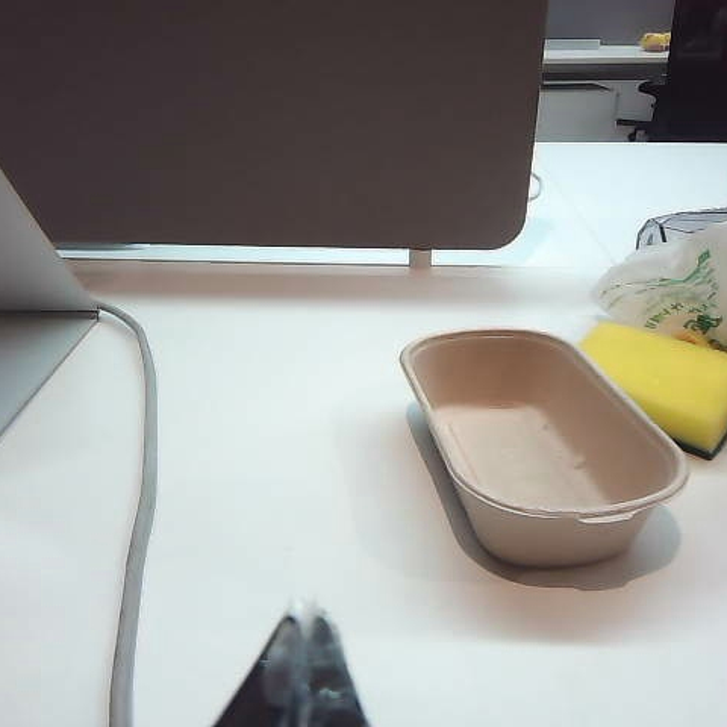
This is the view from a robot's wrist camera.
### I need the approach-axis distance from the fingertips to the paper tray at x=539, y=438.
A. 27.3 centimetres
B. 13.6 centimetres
A. 27.3 centimetres

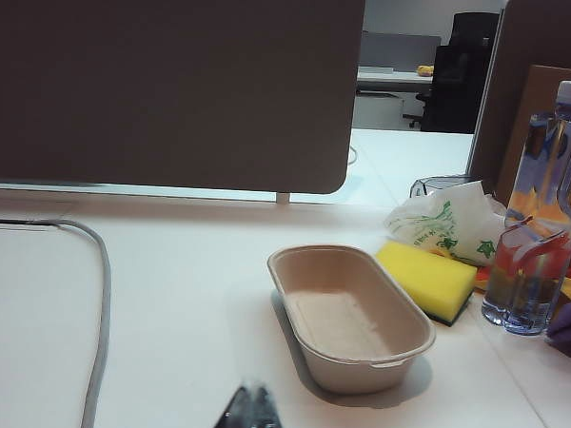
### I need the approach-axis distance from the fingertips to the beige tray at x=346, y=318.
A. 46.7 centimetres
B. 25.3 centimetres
B. 25.3 centimetres

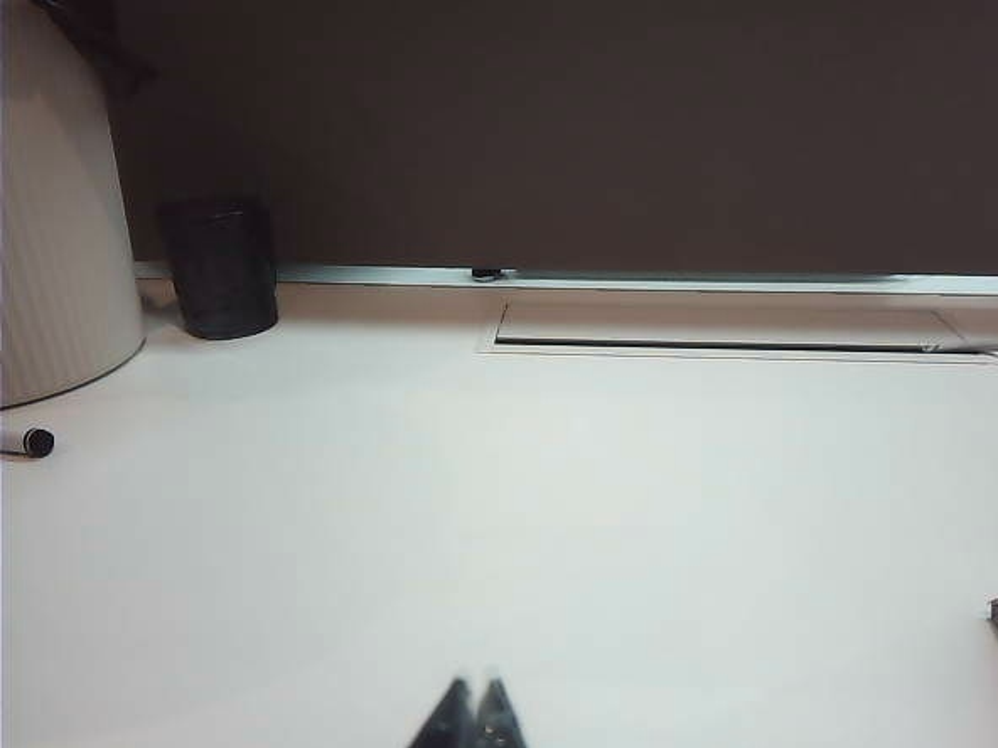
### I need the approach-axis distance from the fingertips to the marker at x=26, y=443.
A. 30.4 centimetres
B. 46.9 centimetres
A. 30.4 centimetres

